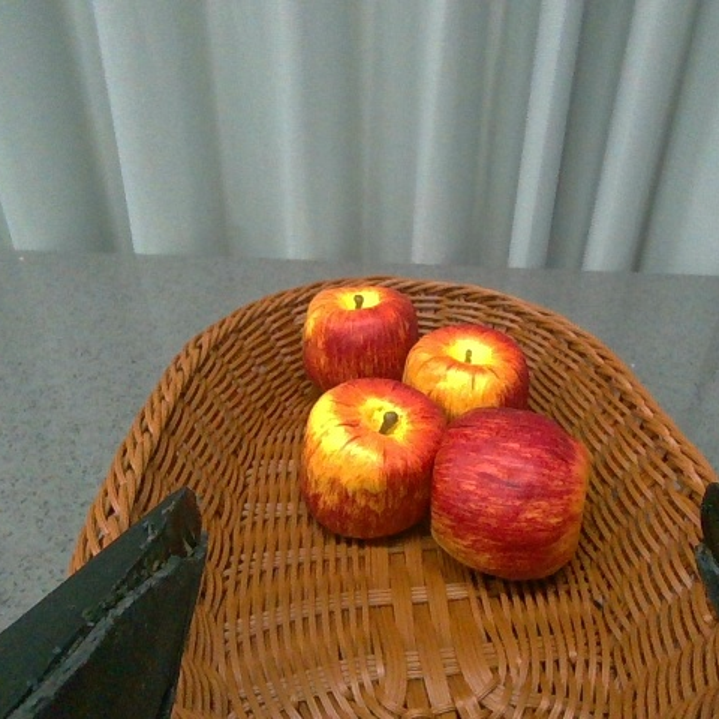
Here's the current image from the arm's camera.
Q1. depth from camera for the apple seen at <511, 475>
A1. 22.6cm

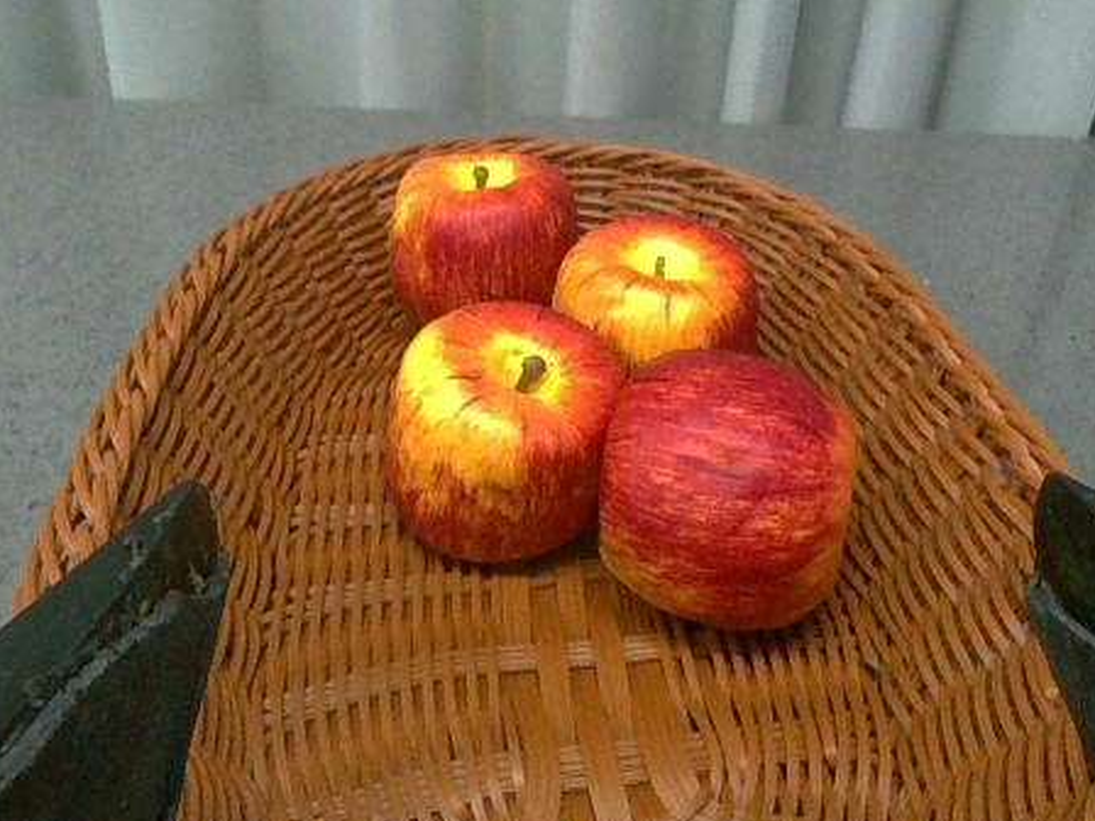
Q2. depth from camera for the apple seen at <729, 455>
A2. 22.7cm

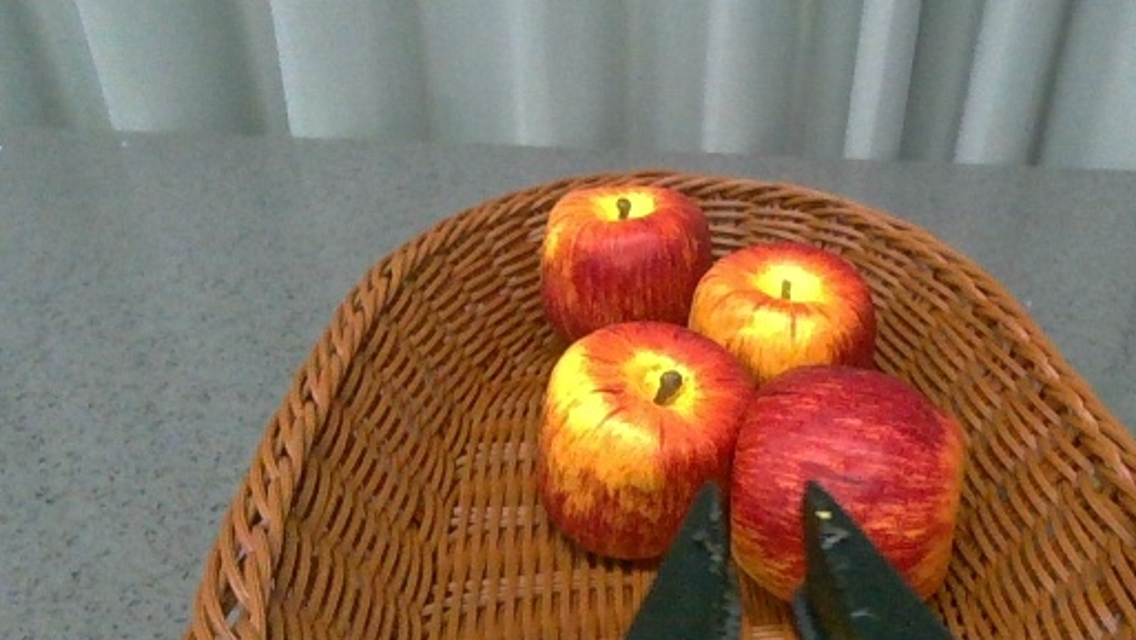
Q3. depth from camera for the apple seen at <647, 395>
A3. 26.8cm

